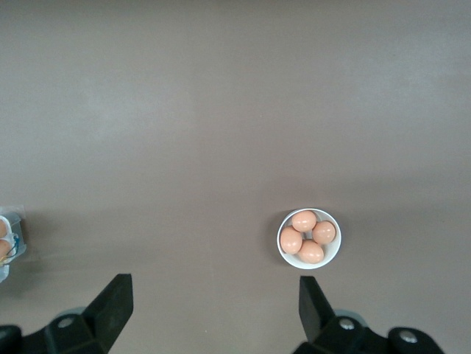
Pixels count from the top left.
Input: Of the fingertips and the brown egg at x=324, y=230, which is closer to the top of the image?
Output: The brown egg at x=324, y=230 is closer to the top edge than the fingertips.
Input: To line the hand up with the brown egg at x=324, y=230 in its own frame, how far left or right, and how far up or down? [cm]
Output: It's 17.7cm to the right and 7.9cm down in the gripper's frame.
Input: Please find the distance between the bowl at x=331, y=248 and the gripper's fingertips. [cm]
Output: I estimate 42.9cm.
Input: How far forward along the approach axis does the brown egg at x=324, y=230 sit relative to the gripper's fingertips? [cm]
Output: That'd be 35.6cm.
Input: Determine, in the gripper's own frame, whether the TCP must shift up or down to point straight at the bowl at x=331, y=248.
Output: For pointing at the bowl at x=331, y=248, the required vertical shift in the tool frame is down.
